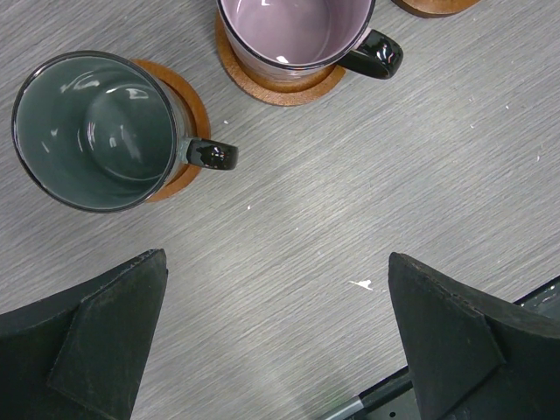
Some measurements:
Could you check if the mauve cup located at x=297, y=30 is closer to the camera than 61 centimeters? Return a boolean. true
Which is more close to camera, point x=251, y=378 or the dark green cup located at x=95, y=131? The dark green cup located at x=95, y=131 is nearer the lens.
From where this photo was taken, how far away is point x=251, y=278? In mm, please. Approximately 338 millimeters.
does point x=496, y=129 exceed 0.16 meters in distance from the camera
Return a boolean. true
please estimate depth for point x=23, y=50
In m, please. I'd estimate 0.286 meters.
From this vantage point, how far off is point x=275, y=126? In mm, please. Somewhere near 312 millimeters.
